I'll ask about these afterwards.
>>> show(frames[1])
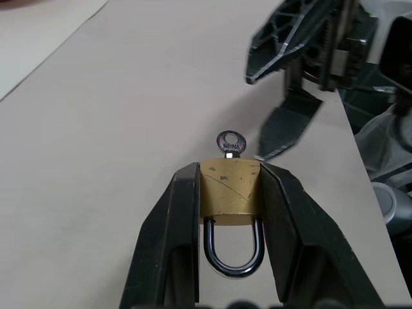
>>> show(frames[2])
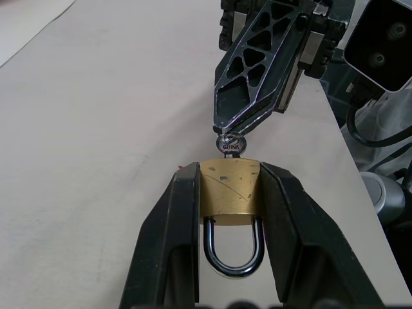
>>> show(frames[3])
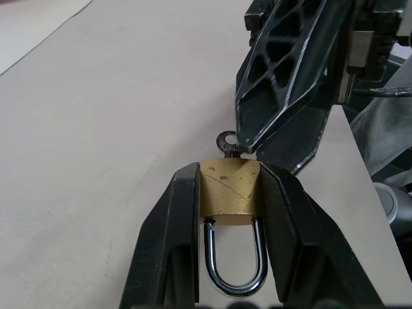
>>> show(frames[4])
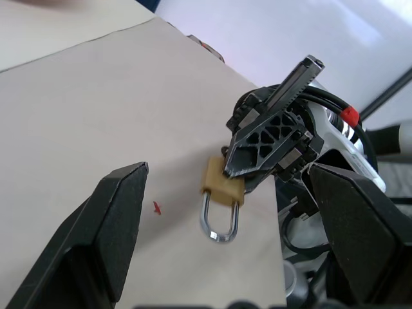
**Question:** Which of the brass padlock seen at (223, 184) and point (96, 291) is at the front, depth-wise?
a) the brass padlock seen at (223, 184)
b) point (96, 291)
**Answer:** b

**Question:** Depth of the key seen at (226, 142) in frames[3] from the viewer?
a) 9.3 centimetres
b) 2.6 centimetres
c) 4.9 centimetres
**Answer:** a

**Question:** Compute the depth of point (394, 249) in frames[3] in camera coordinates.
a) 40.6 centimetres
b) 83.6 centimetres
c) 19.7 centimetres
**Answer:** c

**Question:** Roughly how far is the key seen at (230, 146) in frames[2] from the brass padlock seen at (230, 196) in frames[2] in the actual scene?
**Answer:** 2.3 centimetres.

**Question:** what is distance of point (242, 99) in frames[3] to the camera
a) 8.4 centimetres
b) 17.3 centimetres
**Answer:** a

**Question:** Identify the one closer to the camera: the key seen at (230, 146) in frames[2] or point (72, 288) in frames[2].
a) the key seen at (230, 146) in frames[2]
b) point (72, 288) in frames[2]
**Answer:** a

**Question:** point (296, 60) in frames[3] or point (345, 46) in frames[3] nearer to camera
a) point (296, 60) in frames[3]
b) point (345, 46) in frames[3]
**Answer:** a

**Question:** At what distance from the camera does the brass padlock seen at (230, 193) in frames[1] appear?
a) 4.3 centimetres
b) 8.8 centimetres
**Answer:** b

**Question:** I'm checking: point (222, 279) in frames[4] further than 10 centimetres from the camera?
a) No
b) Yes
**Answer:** b

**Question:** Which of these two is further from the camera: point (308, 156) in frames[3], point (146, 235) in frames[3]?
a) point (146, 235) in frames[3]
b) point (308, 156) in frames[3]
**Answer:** b

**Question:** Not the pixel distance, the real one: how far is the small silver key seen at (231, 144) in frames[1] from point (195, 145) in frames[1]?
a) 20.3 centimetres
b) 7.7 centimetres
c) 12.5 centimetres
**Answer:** c

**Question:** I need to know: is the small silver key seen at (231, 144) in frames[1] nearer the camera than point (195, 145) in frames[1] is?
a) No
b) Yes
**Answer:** b

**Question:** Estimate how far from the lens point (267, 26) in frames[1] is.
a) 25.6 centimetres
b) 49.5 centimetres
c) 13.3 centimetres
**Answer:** c

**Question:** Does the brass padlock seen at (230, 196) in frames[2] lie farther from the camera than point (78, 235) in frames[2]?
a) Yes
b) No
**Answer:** b

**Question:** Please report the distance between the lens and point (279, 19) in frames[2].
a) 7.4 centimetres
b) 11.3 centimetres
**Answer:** b

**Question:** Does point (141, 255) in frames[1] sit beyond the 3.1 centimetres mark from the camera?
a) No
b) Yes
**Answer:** b

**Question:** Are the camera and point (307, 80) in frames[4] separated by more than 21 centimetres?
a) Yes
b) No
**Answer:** b

